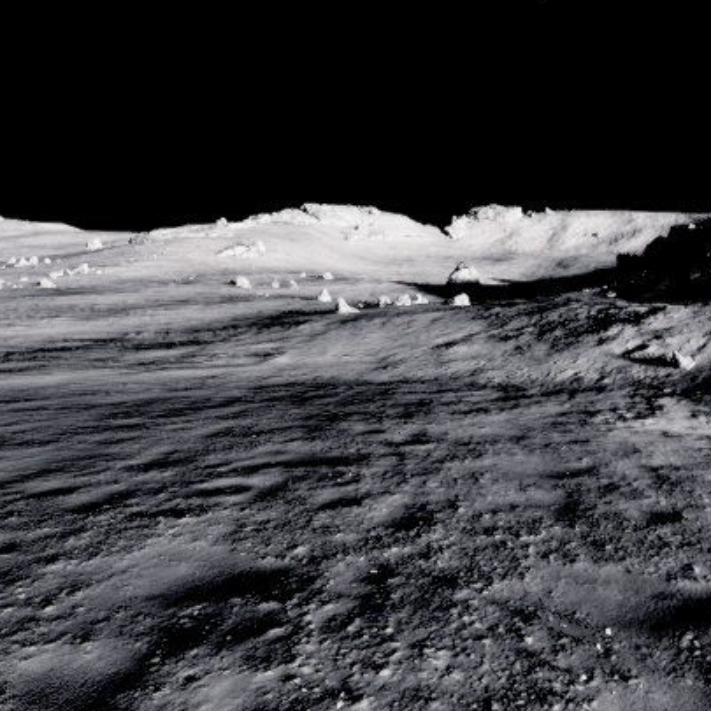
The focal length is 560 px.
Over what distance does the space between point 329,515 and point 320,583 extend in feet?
5.64

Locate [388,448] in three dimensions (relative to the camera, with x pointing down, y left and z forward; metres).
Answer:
(1.74, -0.63, 10.37)

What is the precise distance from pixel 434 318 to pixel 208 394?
17054mm

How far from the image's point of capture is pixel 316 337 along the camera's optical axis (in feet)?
96.5

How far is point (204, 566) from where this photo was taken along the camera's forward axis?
5.78 meters

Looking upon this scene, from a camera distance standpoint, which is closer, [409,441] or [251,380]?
[409,441]

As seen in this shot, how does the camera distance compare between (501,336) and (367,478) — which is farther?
(501,336)

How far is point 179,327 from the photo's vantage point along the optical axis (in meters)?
38.0

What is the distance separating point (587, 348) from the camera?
73.0 feet

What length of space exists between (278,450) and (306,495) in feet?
8.21

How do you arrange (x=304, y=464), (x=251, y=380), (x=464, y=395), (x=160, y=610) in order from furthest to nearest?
(x=251, y=380) → (x=464, y=395) → (x=304, y=464) → (x=160, y=610)

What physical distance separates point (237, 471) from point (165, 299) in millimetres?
50890

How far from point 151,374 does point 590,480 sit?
17070mm

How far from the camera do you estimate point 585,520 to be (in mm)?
6978

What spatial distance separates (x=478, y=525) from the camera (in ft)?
22.4

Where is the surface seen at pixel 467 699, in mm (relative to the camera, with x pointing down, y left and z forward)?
(2343, -767, 3799)

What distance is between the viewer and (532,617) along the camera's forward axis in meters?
4.80

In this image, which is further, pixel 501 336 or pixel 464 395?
pixel 501 336

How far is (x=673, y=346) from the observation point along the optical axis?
2107 cm

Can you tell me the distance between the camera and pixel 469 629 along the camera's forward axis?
182 inches

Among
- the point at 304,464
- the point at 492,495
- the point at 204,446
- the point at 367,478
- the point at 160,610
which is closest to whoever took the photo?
the point at 160,610

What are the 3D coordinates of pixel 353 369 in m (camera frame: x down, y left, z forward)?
(0.59, 0.04, 22.05)

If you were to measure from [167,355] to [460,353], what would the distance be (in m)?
13.7
